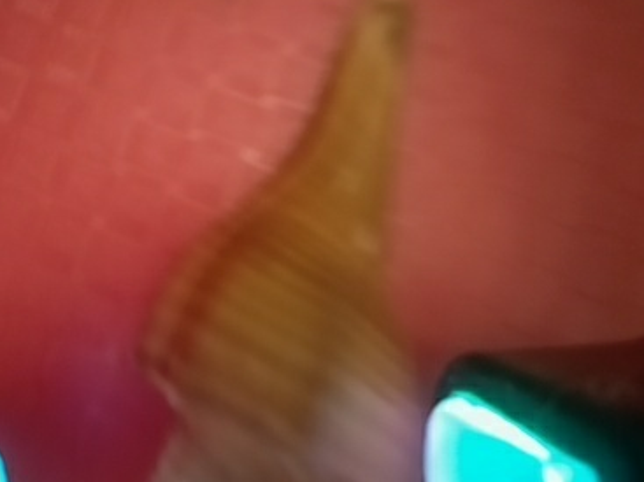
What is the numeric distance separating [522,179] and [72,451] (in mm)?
77

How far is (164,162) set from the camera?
0.265 ft

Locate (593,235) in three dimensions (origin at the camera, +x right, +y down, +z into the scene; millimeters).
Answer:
(41, -1, 92)

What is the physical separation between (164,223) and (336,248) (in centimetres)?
2.8

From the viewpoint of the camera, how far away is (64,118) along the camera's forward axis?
0.078 m

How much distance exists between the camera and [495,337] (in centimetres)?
8.9

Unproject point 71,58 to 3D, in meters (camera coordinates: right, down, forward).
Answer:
(-0.036, -0.026, 0.078)

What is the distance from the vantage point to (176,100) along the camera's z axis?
81mm

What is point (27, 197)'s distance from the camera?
0.254ft

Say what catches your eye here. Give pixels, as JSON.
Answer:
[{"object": "ridged shell", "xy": [286, 370]}]

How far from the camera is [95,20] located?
0.079 m

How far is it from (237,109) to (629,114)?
0.060 metres

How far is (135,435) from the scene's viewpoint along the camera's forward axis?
80mm

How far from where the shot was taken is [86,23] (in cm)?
7.9

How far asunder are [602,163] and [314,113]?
0.045m
